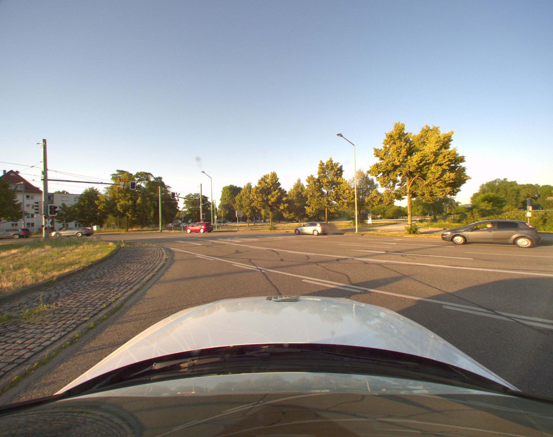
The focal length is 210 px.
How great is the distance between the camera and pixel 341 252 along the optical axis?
31.9 ft

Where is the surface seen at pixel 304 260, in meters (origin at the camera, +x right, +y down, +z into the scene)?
(0.95, 1.63, 7.95)

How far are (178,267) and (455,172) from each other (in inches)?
861

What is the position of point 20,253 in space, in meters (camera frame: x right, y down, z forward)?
(-11.79, 1.63, 9.38)

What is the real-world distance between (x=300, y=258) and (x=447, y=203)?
45.0 m

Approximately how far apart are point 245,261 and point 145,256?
461cm

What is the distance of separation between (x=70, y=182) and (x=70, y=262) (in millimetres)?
18024

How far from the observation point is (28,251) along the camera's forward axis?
10266 mm

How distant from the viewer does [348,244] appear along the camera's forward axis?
12.8 meters

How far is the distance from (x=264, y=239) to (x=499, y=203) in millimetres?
76314

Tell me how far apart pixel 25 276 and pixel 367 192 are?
3159cm

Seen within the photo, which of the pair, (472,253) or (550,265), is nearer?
(550,265)

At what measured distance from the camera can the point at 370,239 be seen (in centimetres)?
1604

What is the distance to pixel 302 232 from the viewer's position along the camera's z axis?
2282 centimetres

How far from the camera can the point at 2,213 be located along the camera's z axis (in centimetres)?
3393

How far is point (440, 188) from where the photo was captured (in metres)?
19.6

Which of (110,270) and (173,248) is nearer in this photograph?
(110,270)

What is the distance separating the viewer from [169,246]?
1296 centimetres

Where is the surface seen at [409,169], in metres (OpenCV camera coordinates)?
(10.89, -4.01, 17.52)

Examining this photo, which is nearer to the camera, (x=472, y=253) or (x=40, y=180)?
(x=472, y=253)

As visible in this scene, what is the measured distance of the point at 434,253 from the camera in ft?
30.1

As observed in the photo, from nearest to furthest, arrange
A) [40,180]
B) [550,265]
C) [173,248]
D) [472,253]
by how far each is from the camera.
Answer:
[550,265] < [472,253] < [173,248] < [40,180]

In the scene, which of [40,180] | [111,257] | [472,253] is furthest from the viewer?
[40,180]
